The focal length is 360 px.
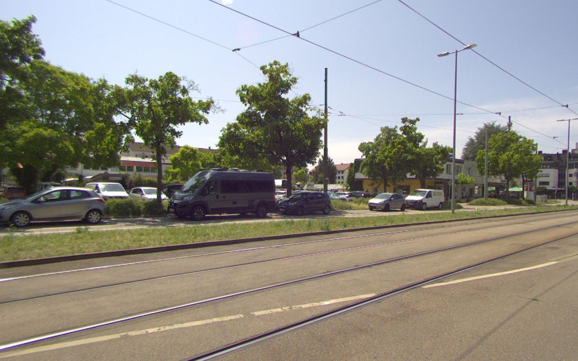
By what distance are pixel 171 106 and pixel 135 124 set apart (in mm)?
2633

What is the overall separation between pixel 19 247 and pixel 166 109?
41.1 feet

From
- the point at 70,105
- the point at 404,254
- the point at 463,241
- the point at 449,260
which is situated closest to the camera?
the point at 449,260

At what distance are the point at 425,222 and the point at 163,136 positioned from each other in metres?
14.7

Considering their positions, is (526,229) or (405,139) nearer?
(526,229)

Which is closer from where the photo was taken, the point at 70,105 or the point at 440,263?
the point at 440,263

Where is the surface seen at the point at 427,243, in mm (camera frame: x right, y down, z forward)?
(3985, 1741, 10340)

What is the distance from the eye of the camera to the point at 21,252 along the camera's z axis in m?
6.84

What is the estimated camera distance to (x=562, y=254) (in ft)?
30.0

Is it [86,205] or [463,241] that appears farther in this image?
[86,205]

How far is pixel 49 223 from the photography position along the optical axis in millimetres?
13981

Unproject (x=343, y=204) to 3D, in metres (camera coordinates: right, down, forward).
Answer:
(4.50, 1.89, 29.54)

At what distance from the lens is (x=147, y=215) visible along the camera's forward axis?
58.2 ft

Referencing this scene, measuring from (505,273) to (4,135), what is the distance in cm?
3722

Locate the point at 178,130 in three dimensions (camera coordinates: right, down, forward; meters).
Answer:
(-6.09, -2.61, 19.81)

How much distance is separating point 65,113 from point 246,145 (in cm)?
2790

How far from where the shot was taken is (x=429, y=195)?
34.4 m

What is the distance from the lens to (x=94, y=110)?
40.2 meters

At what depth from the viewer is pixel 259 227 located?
460 inches

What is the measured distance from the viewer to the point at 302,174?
2421 inches

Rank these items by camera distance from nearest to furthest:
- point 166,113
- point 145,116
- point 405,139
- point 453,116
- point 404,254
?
point 404,254 → point 145,116 → point 166,113 → point 453,116 → point 405,139

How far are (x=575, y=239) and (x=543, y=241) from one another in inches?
65.0

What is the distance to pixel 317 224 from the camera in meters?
13.4
